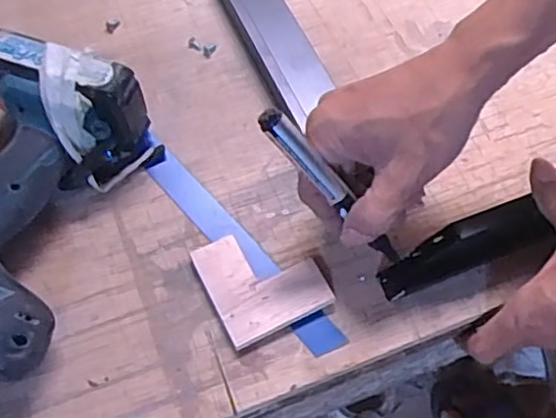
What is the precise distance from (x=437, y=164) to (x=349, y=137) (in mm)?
53

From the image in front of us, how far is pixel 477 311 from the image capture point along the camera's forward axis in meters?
0.428

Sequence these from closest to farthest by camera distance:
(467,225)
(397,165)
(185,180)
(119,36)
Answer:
1. (397,165)
2. (467,225)
3. (185,180)
4. (119,36)

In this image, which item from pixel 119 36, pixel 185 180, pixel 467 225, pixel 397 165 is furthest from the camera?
pixel 119 36

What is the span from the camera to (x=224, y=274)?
0.422 metres

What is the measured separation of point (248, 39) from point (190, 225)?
0.167m

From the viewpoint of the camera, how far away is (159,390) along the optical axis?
393 millimetres

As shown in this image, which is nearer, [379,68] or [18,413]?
[18,413]

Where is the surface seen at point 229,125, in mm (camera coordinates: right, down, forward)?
(-37, -64, 493)

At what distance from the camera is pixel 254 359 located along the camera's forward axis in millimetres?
406

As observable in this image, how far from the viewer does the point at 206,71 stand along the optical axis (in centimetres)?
51.8

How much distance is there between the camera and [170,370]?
40.0 cm

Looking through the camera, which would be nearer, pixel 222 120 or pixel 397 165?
pixel 397 165

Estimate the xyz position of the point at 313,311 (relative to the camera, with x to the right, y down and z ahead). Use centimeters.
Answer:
(2.3, 6.6, 41.6)

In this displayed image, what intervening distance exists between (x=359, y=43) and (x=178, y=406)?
0.323 m

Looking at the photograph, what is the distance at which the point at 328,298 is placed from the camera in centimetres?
41.6

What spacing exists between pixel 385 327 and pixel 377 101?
0.483 ft

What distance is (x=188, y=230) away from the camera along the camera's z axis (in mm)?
447

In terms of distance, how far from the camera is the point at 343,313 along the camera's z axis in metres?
0.423

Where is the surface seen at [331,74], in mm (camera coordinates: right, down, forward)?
(44, -109, 523)

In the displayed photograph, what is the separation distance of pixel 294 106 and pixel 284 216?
8.8 centimetres

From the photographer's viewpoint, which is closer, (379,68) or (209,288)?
(209,288)

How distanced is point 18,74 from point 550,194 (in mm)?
350
